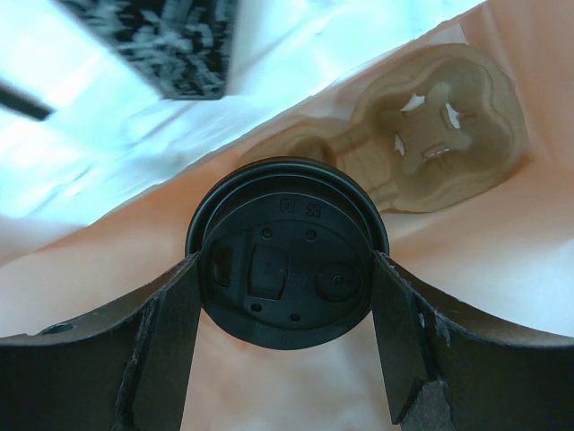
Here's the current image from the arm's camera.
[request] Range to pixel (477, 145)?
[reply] Approximately 11.0 inches
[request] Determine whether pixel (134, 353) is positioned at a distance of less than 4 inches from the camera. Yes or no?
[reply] Yes
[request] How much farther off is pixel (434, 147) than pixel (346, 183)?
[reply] Approximately 6.0 inches
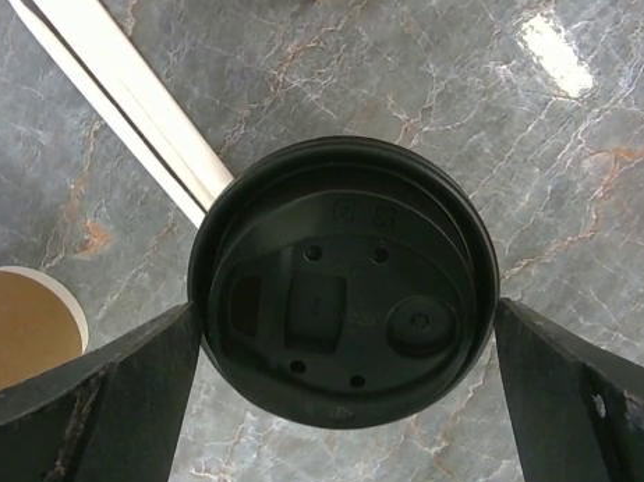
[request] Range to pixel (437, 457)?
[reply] Approximately 11.1 inches
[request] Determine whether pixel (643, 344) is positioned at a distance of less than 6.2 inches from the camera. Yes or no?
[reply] No
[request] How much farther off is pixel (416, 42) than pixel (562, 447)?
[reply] Approximately 4.6 inches
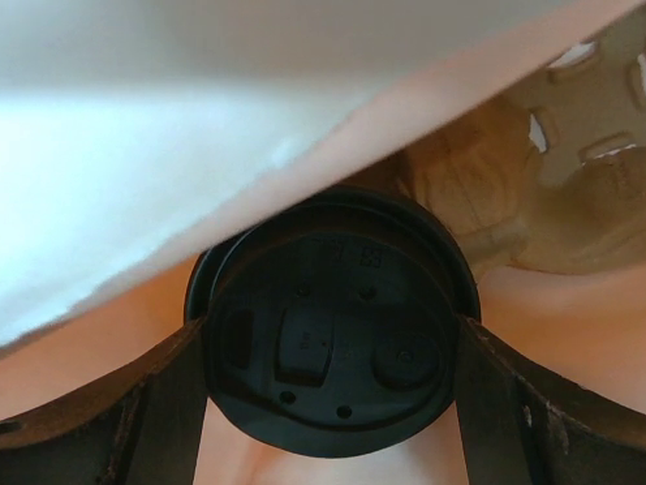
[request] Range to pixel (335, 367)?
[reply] Approximately 5.6 inches
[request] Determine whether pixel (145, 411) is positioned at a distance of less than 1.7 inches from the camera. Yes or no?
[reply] No
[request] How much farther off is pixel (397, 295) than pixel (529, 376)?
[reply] Approximately 1.5 inches
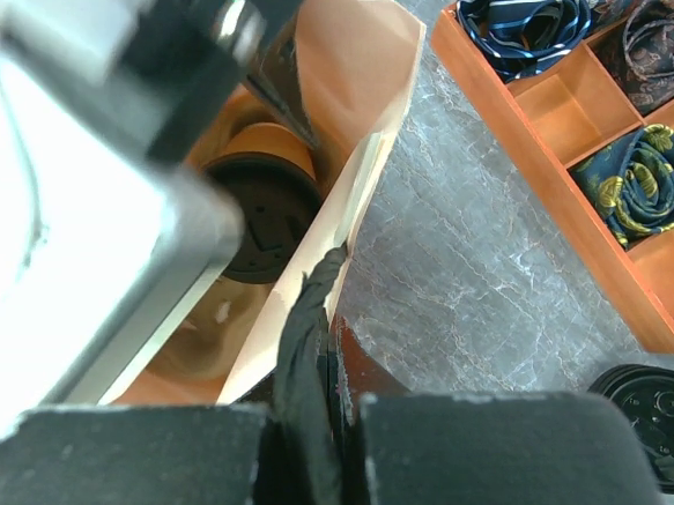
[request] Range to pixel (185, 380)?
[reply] Approximately 12.3 inches
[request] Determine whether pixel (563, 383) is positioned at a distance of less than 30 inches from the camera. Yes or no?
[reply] Yes
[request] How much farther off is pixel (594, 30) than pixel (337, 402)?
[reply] Approximately 11.8 inches
